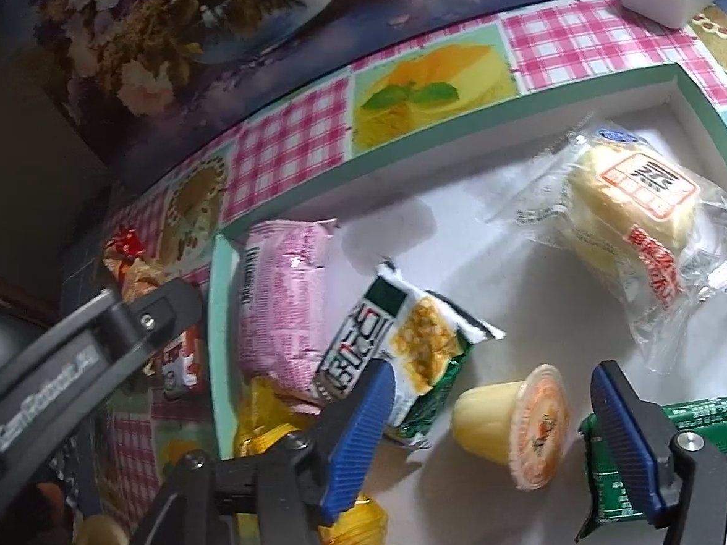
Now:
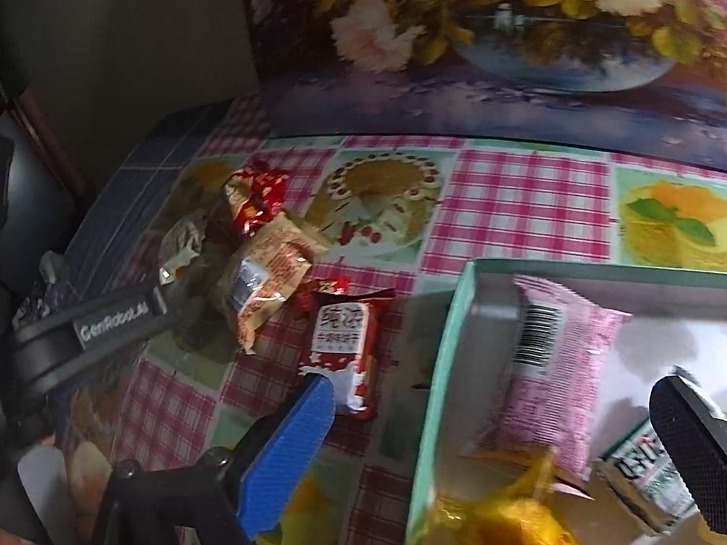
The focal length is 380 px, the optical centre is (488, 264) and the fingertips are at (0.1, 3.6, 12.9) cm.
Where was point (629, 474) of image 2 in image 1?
[338, 385]
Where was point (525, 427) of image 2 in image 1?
[250, 360]
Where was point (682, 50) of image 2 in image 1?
out of view
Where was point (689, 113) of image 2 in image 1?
out of view
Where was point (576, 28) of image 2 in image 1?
out of view
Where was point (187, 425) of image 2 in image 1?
[143, 449]
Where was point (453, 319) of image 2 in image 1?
[213, 287]
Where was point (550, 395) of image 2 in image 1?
[258, 325]
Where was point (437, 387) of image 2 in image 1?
[215, 348]
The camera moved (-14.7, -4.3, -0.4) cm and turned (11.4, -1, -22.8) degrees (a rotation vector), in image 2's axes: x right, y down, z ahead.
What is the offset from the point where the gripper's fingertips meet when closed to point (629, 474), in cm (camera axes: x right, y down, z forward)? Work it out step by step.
In image 1: (338, 385)
Lens distortion: too large to triangulate
Depth: about 14.4 cm
Right of the camera: about 6.4 cm
Down from the camera: about 9.5 cm
From the fingertips = (right, down, depth) - fingertips = (6.4, 9.5, 14.4) - (0.1, 3.6, 12.9) = (6.3, 5.9, 1.5) cm
Would closing now pinch that exact spot? no
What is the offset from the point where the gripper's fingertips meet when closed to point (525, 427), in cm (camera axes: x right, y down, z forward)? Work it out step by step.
In image 1: (250, 360)
Lens distortion: too large to triangulate
Depth: about 15.5 cm
Right of the camera: about 1.6 cm
Down from the camera: about 7.2 cm
From the fingertips = (right, down, depth) - fingertips = (1.6, 7.2, 15.5) - (0.1, 3.6, 12.9) = (1.5, 3.6, 2.6) cm
Would closing now pinch that exact spot? no
